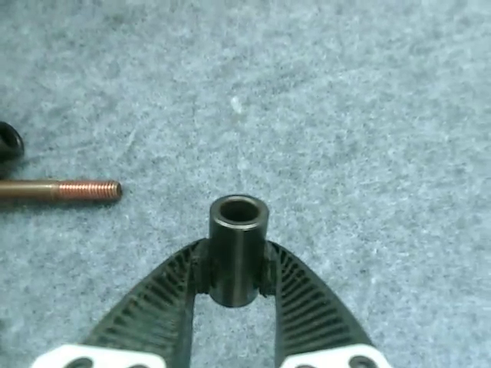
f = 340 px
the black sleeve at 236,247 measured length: 1.5 inches
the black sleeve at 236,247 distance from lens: 4.0 inches
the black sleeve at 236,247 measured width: 0.7 inches
